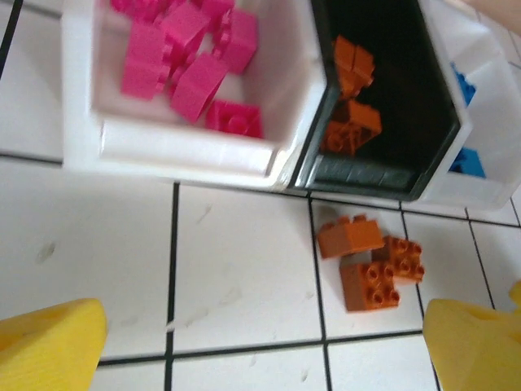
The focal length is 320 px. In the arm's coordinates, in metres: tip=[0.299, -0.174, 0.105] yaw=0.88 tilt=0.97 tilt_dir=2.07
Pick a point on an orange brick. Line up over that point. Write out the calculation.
Orange brick: at (368, 284)
Where the gripper would land: (176, 325)
Error right in the image ≈ 0.122 m
Error up in the image ≈ 0.027 m
Image right, in the arm's axes = (cos(yaw), sin(yaw)) = (cos(0.88), sin(0.88)) = (0.637, 0.771)
Image up, in the arm's axes = (-sin(yaw), cos(yaw)) = (-0.771, 0.637)
Move = error right × image right + error up × image up = 0.122 × (0.637, 0.771) + 0.027 × (-0.771, 0.637) = (0.057, 0.111) m
Target = tip + move = (0.299, -0.174) + (0.057, 0.111) = (0.356, -0.063) m
Distance to move = √(0.057² + 0.111²) = 0.125 m
Already lined up (within 0.02 m)? 0.125 ≥ 0.02, so no
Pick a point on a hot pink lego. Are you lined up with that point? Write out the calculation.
Hot pink lego: at (236, 40)
Where the gripper would land: (176, 325)
Error right in the image ≈ 0.013 m
Error up in the image ≈ 0.183 m
Image right, in the arm's axes = (cos(yaw), sin(yaw)) = (cos(0.88), sin(0.88)) = (0.637, 0.771)
Image up, in the arm's axes = (-sin(yaw), cos(yaw)) = (-0.771, 0.637)
Move = error right × image right + error up × image up = 0.013 × (0.637, 0.771) + 0.183 × (-0.771, 0.637) = (-0.133, 0.127) m
Target = tip + move = (0.299, -0.174) + (-0.133, 0.127) = (0.166, -0.047) m
Distance to move = √((-0.133)² + 0.127²) = 0.184 m
Lined up (within 0.02 m)? 0.184 ≥ 0.02, so no
